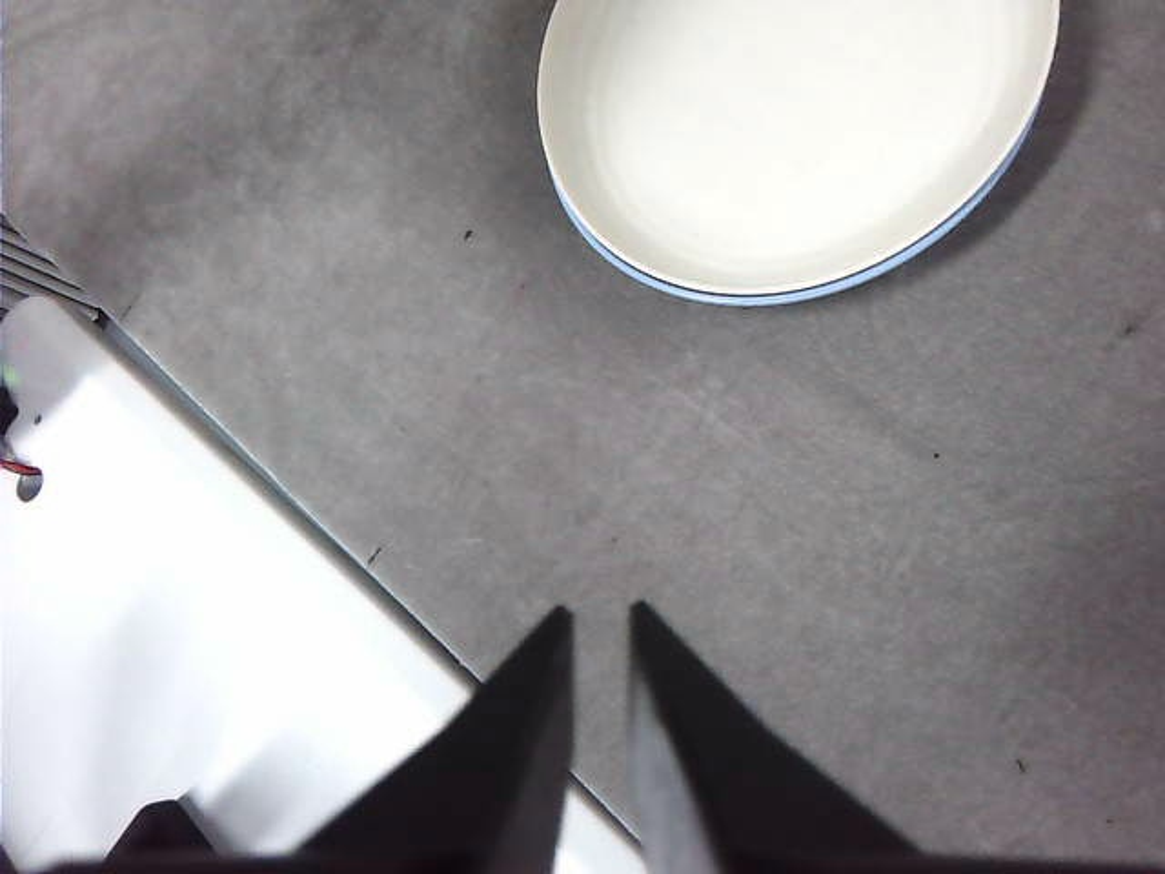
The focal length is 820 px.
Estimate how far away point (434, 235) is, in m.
0.402
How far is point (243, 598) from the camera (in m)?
0.389
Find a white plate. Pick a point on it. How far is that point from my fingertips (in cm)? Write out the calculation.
Where the fingertips would meet: pixel (603, 631), depth ~ 12.3 cm
White plate: pixel (801, 126), depth ~ 34.2 cm
Ahead = object depth - fingertip depth = 34.2 - 12.3 = 21.9 cm
Right of the fingertips ~ 8.4 cm
Down from the fingertips ~ -15.7 cm
Total distance = sqrt(ahead**2 + right**2 + down**2) = sqrt(21.9**2 + 8.4**2 + (-15.7)**2) = 28.2 cm
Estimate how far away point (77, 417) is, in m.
0.452
